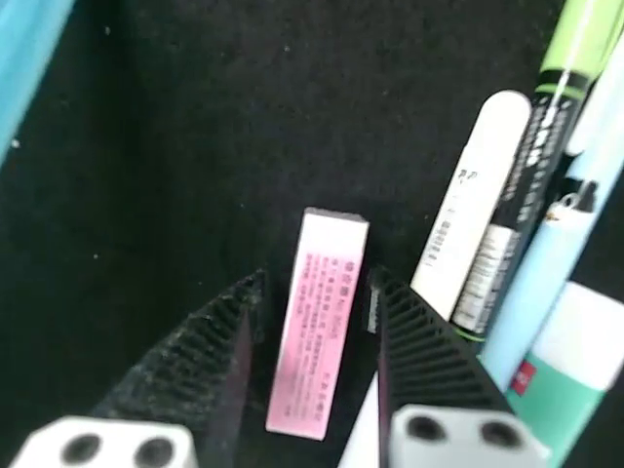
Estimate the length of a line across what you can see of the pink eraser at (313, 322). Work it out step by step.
True size ≈ 1.6 cm
Edges: (286, 317), (346, 329)
Size in pixels = √((346 - 286)² + (329 - 317)²) = 61 px
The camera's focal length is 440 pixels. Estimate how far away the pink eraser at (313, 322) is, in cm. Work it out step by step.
Distance from the camera = focal length · true size / size in pixels = 440 · 1.6 / 61 = 11.5 cm
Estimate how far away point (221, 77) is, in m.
0.12
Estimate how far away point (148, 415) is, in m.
0.08
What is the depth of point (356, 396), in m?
0.14
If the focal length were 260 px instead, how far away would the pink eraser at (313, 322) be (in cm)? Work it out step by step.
Distance from the camera = focal length · true size / size in pixels = 260 · 1.6 / 61 = 6.8 cm
